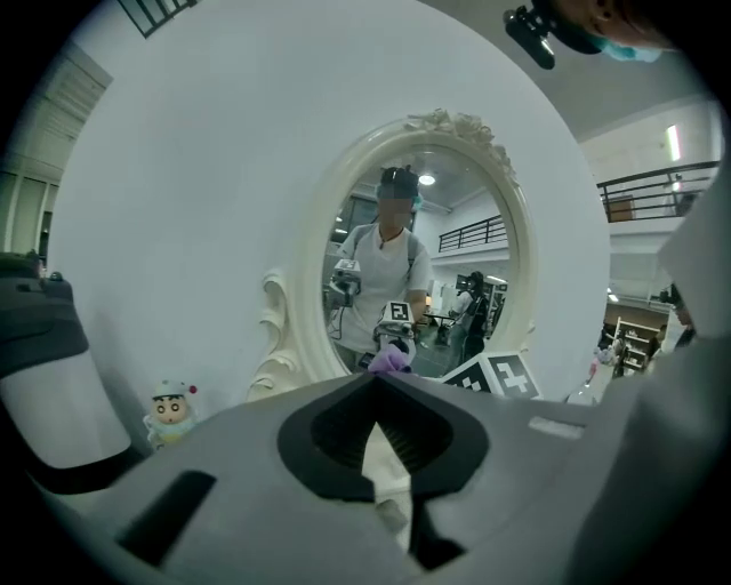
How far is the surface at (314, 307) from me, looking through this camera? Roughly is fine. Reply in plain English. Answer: In camera coordinates, the surface at (314, 307) has a depth of 261 mm.
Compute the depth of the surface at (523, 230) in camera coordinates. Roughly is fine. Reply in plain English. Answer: The surface at (523, 230) appears at a camera distance of 326 mm.
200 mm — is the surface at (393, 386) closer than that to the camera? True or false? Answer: true
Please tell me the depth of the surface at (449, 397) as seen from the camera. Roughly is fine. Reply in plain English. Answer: The camera sees the surface at (449, 397) at a depth of 71 mm.
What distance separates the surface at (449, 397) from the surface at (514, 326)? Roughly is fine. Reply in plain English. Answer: The direct distance between the surface at (449, 397) and the surface at (514, 326) works out to 438 mm.
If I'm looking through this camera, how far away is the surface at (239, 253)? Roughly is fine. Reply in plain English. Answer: The surface at (239, 253) lies at roughly 230 mm from the camera.
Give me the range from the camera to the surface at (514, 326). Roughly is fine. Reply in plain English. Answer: Measured from the camera, the surface at (514, 326) is 360 mm away.
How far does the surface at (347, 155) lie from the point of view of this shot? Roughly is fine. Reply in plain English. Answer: The image puts the surface at (347, 155) at a depth of 236 mm.
